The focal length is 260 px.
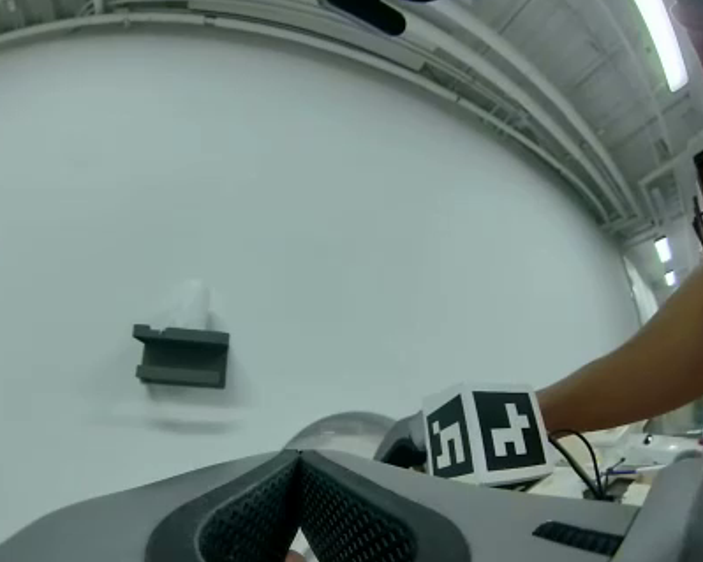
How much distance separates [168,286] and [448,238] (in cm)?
84.2

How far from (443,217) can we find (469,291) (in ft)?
0.895

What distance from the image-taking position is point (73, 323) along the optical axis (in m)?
0.329

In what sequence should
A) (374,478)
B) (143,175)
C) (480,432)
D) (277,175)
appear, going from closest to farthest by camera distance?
(374,478) → (480,432) → (143,175) → (277,175)

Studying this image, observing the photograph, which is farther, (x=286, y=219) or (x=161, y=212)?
(x=286, y=219)

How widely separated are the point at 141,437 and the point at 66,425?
15.4 cm

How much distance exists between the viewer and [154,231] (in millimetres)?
477

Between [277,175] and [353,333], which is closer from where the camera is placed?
[353,333]

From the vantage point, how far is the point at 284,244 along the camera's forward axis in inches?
24.10

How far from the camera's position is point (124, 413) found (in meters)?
0.323

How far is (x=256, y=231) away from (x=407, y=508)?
0.610 meters

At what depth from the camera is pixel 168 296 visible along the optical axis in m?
0.443

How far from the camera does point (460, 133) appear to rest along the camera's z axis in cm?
138.3

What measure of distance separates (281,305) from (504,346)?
29.76 inches

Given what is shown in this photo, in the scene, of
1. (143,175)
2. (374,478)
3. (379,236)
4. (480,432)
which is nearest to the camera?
(374,478)

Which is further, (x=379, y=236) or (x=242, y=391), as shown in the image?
(x=379, y=236)

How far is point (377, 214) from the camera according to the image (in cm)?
79.8

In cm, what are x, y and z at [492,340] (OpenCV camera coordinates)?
(46.1, 18.1, 83.2)

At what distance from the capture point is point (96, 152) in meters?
0.473

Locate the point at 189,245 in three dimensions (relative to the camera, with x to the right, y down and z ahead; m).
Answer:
(-0.342, -0.085, 0.504)

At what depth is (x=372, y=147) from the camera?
93.7 centimetres

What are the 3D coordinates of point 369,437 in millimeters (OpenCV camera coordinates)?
(35, 234, 364)

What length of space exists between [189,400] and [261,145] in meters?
0.700
